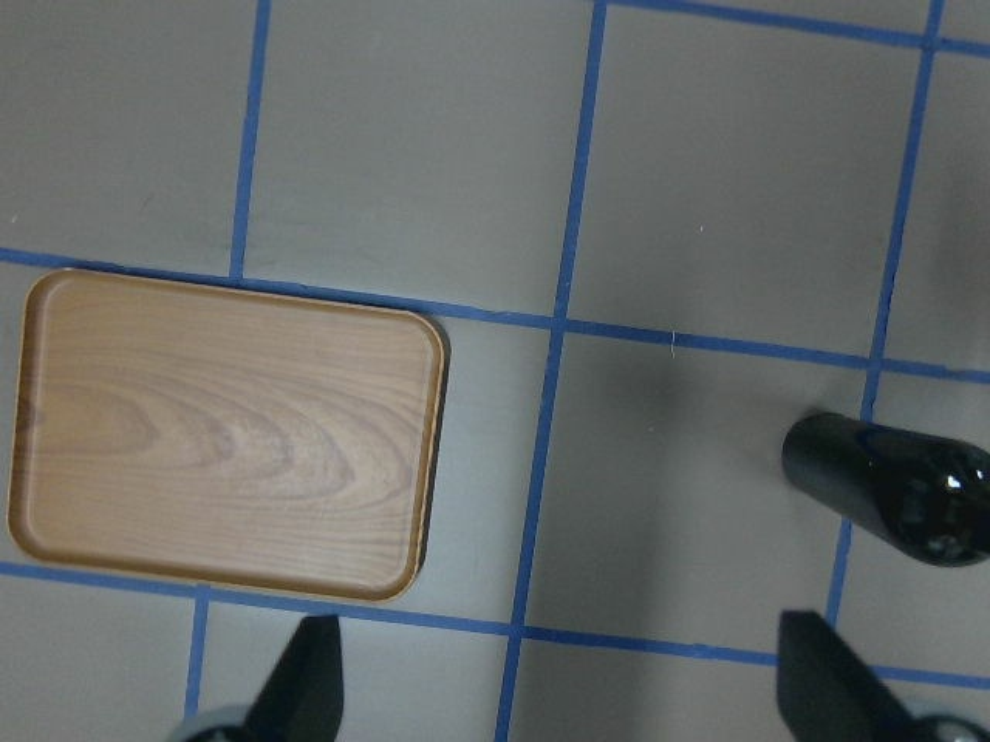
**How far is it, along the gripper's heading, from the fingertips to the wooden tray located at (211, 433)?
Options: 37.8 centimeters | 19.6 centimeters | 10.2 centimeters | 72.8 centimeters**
37.8 centimeters

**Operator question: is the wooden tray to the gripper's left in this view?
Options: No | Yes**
Yes

